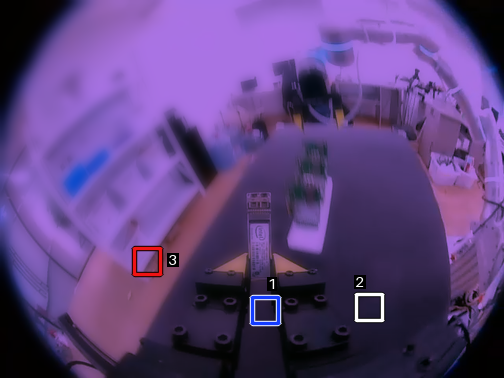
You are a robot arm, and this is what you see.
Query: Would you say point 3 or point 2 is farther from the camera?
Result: point 3
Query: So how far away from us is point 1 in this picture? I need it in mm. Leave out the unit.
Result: 263
